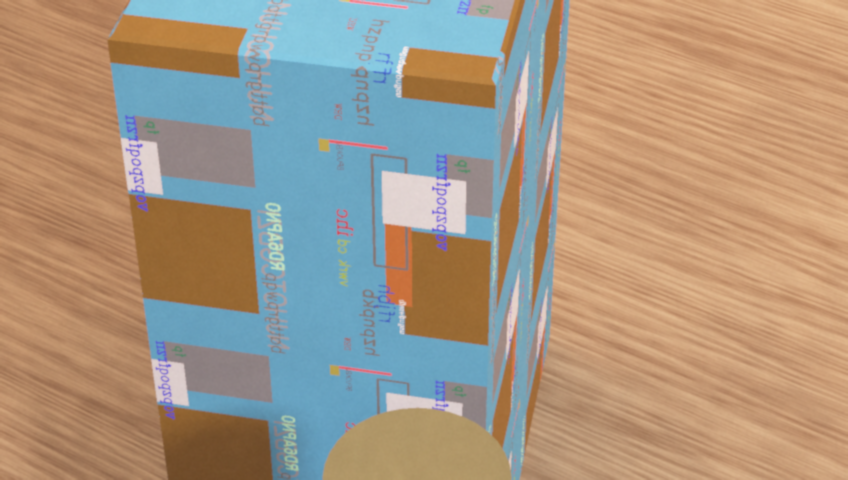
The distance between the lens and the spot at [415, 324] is 0.351 m.
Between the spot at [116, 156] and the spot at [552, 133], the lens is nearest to the spot at [552, 133].
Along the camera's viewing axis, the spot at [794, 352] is 0.494 m out.
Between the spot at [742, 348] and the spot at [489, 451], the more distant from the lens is the spot at [742, 348].
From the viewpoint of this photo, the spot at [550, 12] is 0.386 m away.
